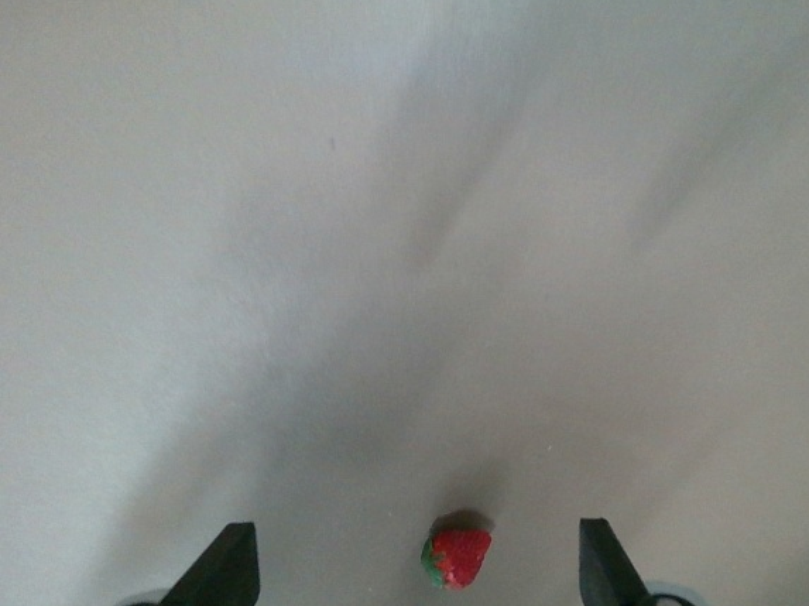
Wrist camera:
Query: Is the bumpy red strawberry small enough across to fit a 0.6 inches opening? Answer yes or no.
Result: No
